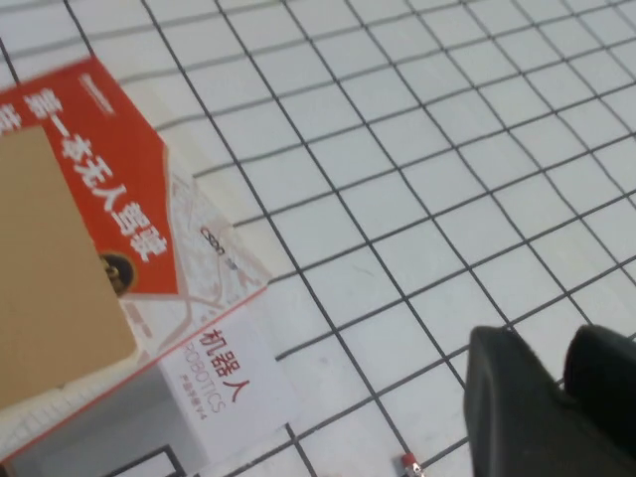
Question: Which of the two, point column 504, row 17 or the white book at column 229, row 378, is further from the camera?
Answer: point column 504, row 17

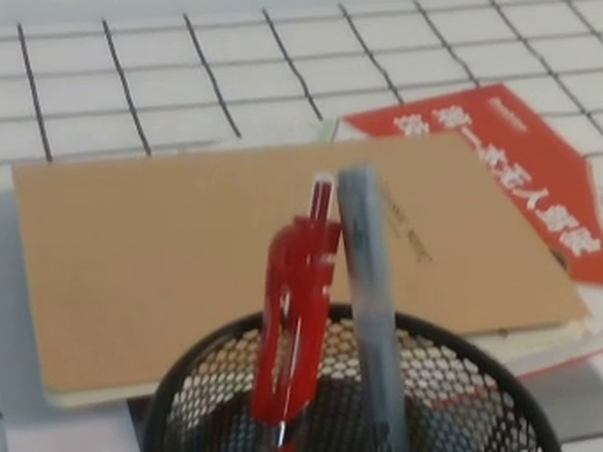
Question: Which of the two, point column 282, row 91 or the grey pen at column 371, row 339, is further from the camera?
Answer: point column 282, row 91

